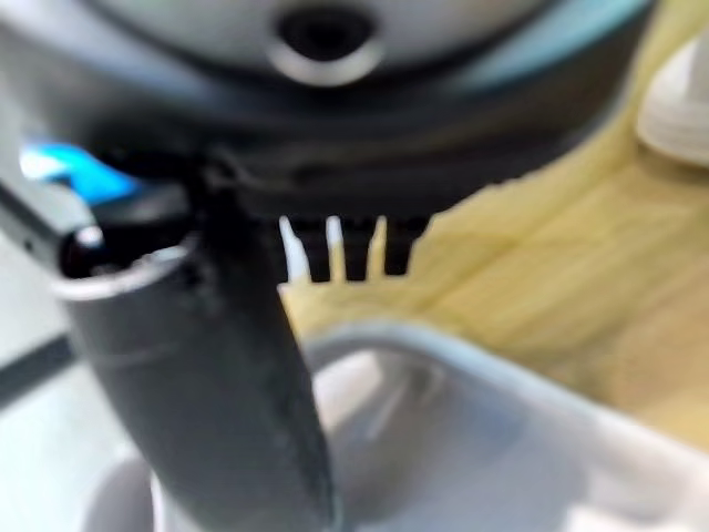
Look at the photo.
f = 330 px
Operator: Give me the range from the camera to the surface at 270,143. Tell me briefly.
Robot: The camera sees the surface at 270,143 at a depth of 1.9 inches.
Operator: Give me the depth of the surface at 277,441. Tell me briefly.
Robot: Seen from the camera, the surface at 277,441 lies at a depth of 3.0 inches.
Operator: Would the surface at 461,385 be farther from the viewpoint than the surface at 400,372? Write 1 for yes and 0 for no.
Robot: 0
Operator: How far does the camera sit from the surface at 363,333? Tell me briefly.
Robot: In camera coordinates, the surface at 363,333 has a depth of 7.1 inches.
